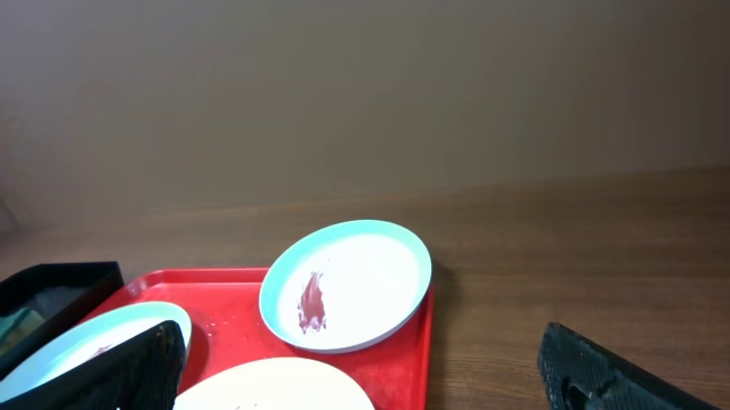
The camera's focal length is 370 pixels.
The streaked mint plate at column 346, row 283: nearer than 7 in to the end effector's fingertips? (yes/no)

No.

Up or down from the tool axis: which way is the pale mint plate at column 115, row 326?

Down.

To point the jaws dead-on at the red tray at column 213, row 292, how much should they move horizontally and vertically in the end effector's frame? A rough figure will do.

Left: 7 in, down: 9 in.

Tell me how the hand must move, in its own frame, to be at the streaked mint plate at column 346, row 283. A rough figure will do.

Left: 1 in, down: 7 in, forward: 10 in.

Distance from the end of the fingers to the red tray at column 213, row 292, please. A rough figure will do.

16 in.

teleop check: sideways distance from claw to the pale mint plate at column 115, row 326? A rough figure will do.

Left: 11 in.

